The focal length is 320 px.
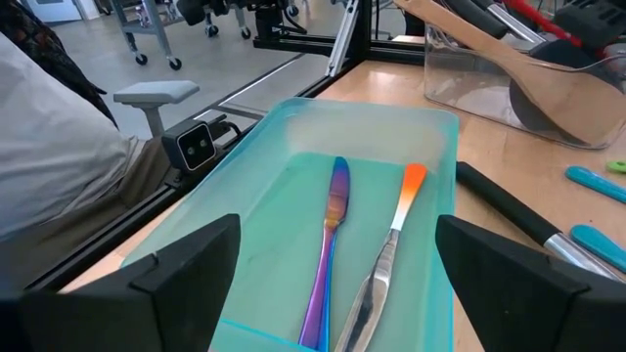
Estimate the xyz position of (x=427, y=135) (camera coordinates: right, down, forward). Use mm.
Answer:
(119, -39, 325)

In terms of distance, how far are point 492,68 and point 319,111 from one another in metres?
0.216

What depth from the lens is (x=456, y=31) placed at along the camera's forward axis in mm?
390

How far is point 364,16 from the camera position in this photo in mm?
601

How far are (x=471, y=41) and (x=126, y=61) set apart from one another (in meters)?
4.020

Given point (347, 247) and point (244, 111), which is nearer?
point (347, 247)

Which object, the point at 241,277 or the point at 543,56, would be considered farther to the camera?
the point at 543,56

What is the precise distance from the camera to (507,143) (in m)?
0.374

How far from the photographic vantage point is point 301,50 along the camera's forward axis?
72.4 cm

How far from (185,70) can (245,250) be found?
3.424 m

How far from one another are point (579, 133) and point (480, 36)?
0.506ft

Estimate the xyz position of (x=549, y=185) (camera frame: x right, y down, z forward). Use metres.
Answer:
(0.234, 0.012, 0.310)

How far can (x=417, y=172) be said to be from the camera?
0.333 m

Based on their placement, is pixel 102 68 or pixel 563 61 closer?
pixel 563 61

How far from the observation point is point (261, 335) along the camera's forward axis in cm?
21.5

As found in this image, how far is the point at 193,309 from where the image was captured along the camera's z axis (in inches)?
2.90

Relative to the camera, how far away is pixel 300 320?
0.729ft

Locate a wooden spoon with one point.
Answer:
(478, 44)
